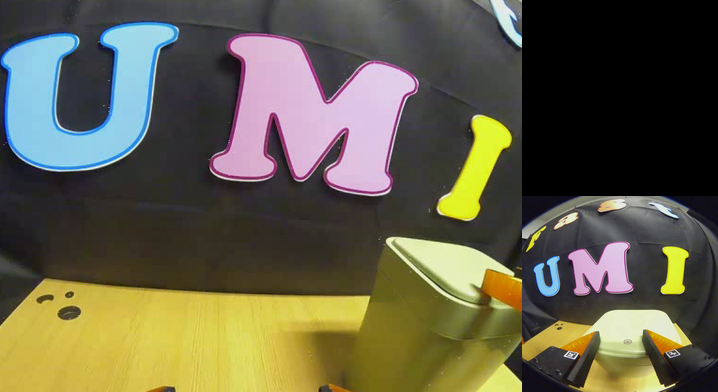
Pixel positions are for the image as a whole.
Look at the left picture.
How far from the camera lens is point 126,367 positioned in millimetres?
368

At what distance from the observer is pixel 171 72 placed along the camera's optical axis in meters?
0.444

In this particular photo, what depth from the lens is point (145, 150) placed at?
1.588 feet

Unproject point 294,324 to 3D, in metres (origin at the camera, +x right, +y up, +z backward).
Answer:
(0.072, -0.293, -0.561)

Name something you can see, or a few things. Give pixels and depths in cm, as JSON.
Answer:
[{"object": "light wooden tabletop", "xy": [205, 353], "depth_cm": 43.7}, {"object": "pale green plastic desktop bin", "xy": [436, 339], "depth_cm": 23.7}]

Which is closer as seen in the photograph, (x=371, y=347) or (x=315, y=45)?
(x=371, y=347)

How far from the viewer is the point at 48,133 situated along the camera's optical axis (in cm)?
42.2

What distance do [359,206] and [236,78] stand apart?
0.353 meters

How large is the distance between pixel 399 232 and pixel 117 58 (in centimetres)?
65.8

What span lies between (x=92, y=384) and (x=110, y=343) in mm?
109

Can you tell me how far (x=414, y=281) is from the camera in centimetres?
29.3

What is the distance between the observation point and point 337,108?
509mm

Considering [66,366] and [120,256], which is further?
[120,256]

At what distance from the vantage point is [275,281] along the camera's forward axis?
2.051 feet

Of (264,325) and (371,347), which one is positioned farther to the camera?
(264,325)

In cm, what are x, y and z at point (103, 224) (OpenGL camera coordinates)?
(-30.3, -5.0, -52.4)

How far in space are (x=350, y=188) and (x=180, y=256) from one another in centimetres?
36.6

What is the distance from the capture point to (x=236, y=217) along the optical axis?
22.16 inches
